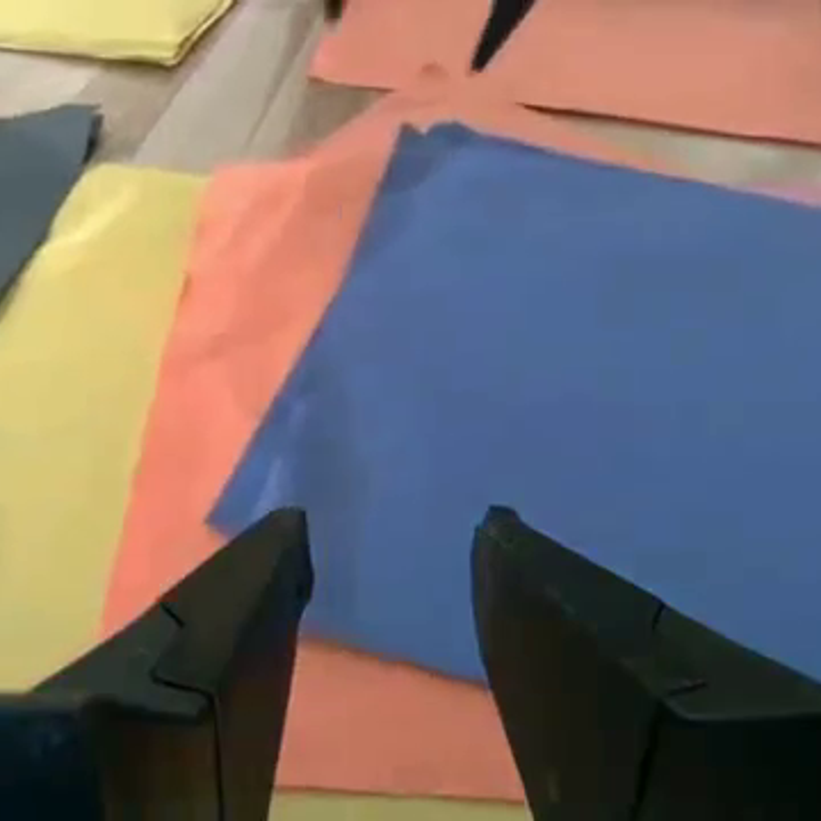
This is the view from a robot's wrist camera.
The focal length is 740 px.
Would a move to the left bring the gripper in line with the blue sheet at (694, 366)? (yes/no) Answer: No.
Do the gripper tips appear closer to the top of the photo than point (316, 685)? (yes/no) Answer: Yes.
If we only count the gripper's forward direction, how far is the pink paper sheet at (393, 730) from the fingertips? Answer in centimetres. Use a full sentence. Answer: Measured along the approach axis, the fingertips are short of the pink paper sheet at (393, 730) by 2.2 cm.
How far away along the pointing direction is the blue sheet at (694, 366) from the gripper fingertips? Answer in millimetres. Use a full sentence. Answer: Looking down the gripper's axis, the fingertips are behind the blue sheet at (694, 366) by 123 mm.
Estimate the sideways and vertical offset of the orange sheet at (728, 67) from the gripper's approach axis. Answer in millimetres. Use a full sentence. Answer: In gripper coordinates, pointing the fingers straight at the orange sheet at (728, 67) calls for a shift of 214 mm right and 98 mm up.
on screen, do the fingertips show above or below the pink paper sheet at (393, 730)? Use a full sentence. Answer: The fingertips appear above the pink paper sheet at (393, 730) in the photo.
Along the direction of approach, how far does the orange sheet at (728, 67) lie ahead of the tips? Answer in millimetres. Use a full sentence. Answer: Moving straight along its axis, the tool tip reaches the level of the orange sheet at (728, 67) after 339 mm.
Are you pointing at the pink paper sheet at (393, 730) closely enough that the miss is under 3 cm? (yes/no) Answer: No.
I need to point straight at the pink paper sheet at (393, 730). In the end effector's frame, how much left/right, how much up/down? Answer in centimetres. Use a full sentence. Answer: To center the pink paper sheet at (393, 730) on the tool axis, the gripper moves 0.7 cm right and 5.5 cm down.
